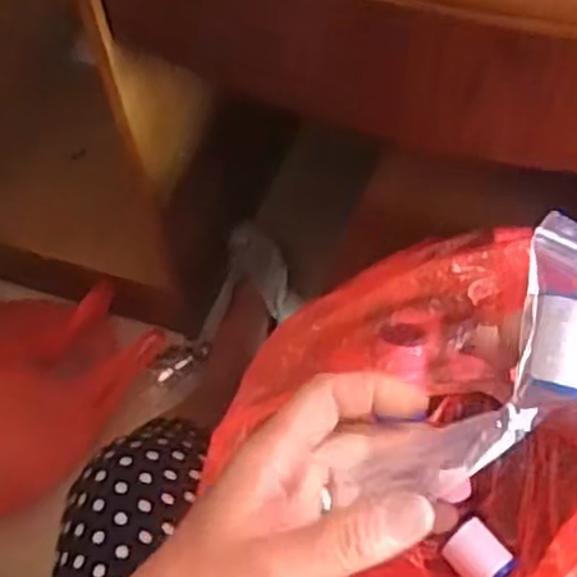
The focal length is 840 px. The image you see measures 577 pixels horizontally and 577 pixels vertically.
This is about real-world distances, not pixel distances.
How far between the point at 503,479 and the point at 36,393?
0.626 metres

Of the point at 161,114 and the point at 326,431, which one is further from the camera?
the point at 161,114

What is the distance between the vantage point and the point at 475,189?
0.620 m

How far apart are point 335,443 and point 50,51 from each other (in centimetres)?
86.1

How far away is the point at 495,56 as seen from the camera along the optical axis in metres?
0.473

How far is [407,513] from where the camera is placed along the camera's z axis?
29.7 cm

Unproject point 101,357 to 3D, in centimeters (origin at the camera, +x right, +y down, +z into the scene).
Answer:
(-21.7, 7.9, 101.7)

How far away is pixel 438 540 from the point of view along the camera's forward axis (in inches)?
20.54

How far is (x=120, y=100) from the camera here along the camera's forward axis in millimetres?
708

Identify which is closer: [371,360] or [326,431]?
[326,431]

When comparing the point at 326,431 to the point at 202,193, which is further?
the point at 202,193

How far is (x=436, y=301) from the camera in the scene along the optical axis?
534mm

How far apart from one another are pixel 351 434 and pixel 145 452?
0.814 feet

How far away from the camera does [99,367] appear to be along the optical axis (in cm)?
100.7

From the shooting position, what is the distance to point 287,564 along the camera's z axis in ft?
0.952

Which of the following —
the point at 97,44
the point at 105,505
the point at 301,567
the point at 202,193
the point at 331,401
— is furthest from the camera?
the point at 202,193

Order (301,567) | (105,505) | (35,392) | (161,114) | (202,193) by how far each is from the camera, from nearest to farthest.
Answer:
(301,567)
(105,505)
(161,114)
(35,392)
(202,193)

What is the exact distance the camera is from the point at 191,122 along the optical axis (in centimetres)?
84.3

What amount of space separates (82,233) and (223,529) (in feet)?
3.145

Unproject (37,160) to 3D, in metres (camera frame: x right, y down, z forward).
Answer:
(-0.332, -0.171, 1.144)

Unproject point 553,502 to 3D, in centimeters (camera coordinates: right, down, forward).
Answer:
(15.8, 12.7, 50.1)

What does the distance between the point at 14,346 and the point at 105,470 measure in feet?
1.519

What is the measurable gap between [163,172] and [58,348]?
282mm
